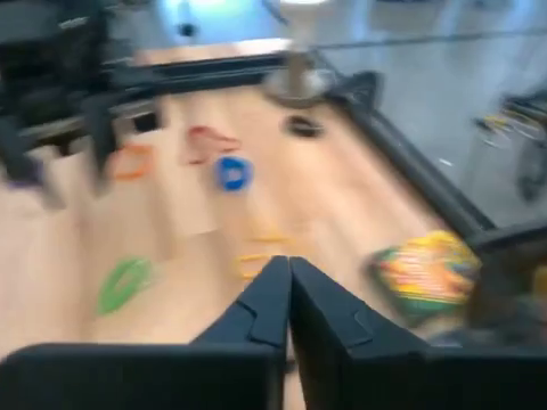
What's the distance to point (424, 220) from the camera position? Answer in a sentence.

Point (424, 220) is at a depth of 43.7 cm.

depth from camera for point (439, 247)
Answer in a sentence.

The depth of point (439, 247) is 37.3 cm.

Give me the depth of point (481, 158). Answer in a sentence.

From the lens, point (481, 158) is about 198.8 cm away.

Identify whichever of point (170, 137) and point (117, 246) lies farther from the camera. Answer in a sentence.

From the camera's viewpoint, the farther of point (170, 137) and point (117, 246) is point (170, 137).

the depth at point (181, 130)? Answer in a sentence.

Along the camera's viewing axis, point (181, 130) is 52.9 cm out.

